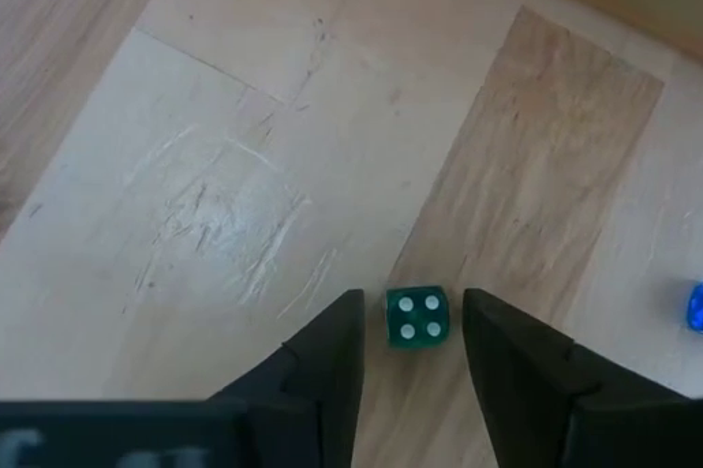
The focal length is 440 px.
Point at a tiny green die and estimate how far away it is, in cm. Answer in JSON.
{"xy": [417, 303], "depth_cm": 9.9}
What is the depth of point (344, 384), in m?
0.07
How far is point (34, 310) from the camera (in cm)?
10.4
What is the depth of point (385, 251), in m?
0.11
